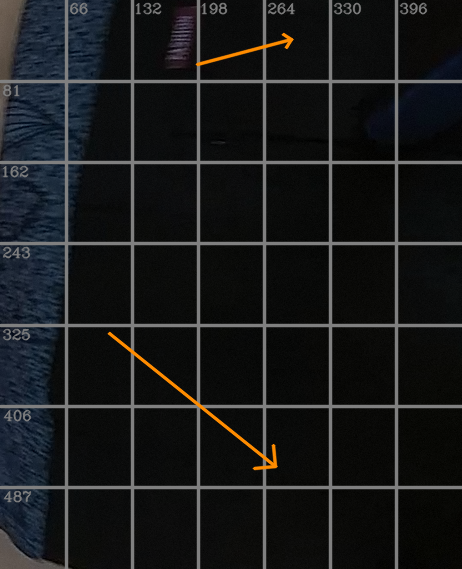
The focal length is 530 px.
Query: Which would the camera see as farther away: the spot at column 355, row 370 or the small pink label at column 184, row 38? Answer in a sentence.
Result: The small pink label at column 184, row 38 is more distant.
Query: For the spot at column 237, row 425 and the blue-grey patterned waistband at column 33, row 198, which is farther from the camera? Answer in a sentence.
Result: The blue-grey patterned waistband at column 33, row 198 is more distant.
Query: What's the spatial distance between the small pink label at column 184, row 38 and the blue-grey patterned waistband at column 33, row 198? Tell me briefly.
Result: Around 2.6 inches.
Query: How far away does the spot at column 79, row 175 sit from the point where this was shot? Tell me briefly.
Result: Somewhere near 5.8 inches.
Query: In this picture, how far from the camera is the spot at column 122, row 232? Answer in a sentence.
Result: It's roughly 5.6 inches from the lens.
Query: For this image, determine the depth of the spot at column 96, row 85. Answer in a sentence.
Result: It's about 5.8 inches away.
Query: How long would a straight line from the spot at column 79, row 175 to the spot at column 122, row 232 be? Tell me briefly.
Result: roughly 0.9 inches
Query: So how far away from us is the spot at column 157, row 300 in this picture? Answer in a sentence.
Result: The depth is 5.4 inches.
